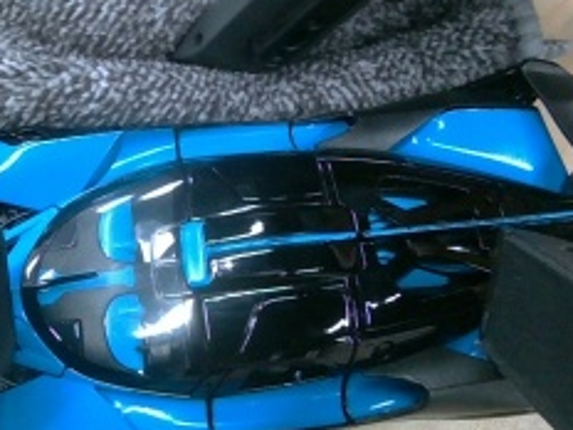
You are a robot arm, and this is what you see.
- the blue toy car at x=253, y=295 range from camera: 0.09 m
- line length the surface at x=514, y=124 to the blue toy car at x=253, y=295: 0.07 m
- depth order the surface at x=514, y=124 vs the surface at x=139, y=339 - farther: the surface at x=514, y=124
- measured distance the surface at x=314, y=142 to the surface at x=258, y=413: 0.06 m
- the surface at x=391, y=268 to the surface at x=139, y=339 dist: 0.05 m
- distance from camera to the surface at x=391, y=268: 0.10 m
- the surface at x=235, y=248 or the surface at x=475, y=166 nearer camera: the surface at x=235, y=248
